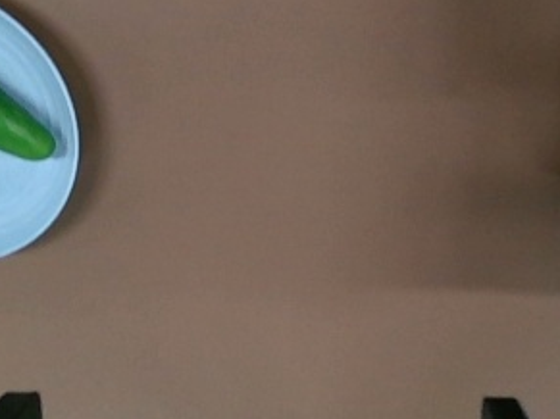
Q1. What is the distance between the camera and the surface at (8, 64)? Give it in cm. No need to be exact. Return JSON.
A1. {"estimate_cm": 57}

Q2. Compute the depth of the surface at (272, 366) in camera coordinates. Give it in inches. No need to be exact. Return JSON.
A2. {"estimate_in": 26}

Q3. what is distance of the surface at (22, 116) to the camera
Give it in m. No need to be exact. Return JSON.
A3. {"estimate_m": 0.57}

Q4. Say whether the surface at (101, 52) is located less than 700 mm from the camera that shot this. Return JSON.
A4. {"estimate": true}

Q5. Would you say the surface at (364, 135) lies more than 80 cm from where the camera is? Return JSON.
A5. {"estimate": false}

